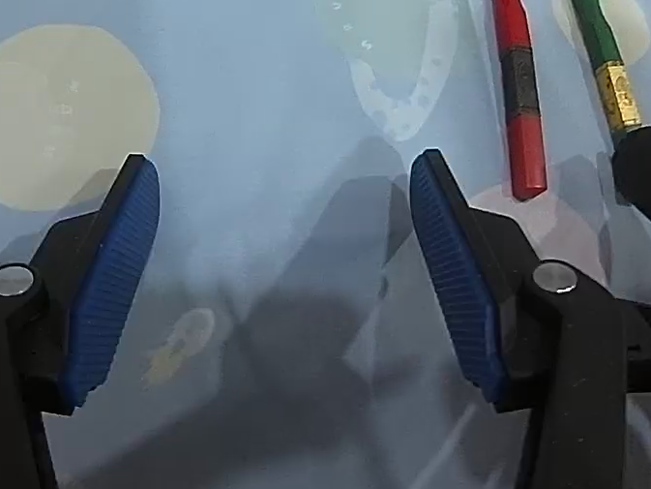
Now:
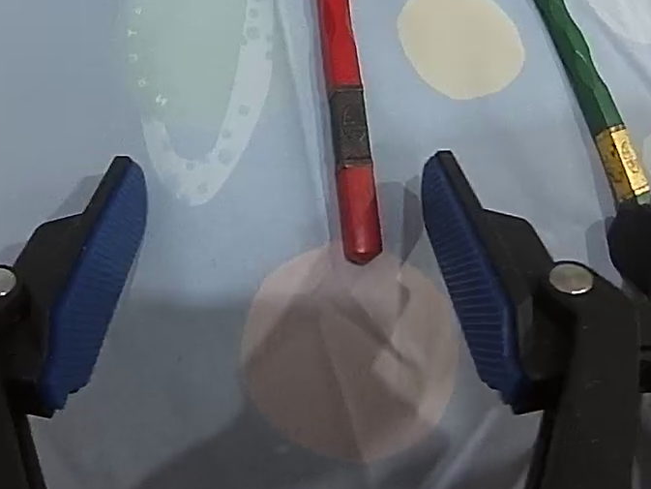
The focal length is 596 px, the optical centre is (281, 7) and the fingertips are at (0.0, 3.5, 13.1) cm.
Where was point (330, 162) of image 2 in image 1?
[502, 112]
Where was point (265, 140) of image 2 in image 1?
[454, 89]
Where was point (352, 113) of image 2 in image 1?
[524, 70]
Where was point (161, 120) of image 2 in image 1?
[367, 62]
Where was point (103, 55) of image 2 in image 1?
[307, 3]
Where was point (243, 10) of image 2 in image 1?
out of view
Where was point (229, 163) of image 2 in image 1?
[427, 106]
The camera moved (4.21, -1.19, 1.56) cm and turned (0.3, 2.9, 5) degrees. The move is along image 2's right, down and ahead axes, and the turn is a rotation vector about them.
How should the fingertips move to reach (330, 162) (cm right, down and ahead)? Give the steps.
In image 1: (502, 112)
Lens distortion: too large to triangulate
Estimated depth ≈ 13.1 cm
Right of the camera = (x - centre x) × depth / focal length = (330 - 281) × 13.1 / 596 = 1.1 cm
Down from the camera = (y - centre y) × depth / focal length = (162 - 7) × 13.1 / 596 = 3.4 cm
From the fingertips = (right, down, depth) - fingertips = (1.1, 3.4, 13.1) - (0.0, 3.5, 13.1) = (1.1, -0.1, 0.0) cm
Would closing now pinch that exact spot? yes
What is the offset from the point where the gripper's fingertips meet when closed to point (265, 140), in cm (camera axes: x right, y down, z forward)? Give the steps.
In image 1: (454, 89)
Lens distortion: small
With the camera's turn undone = (454, 89) rotated by (-0.3, -2.9, -5) degrees = (428, 77)
Shift in x = 428 - 265 = 163 px
Pixels from centre = 428 - 281 = 147 px
Depth = (focal length × move right - pixels from centre × move ahead) / shift = (596 × 4.21 - 147 × 1.56) / 163 = (2509.16 - 229.32) / 163 = 2279.84 / 163 = 14.0 cm
Right of the camera = (x - centre x) × depth / focal length = (265 - 281) × 14.0 / 596 = -0.4 cm
Down from the camera = (y - centre y) × depth / focal length = (140 - 7) × 14.0 / 596 = 3.1 cm
From the fingertips = (right, down, depth) - fingertips = (-0.4, 3.1, 14.0) - (0.0, 3.5, 13.1) = (-0.4, -0.4, 0.9) cm
Would closing now pinch that exact spot? maybe
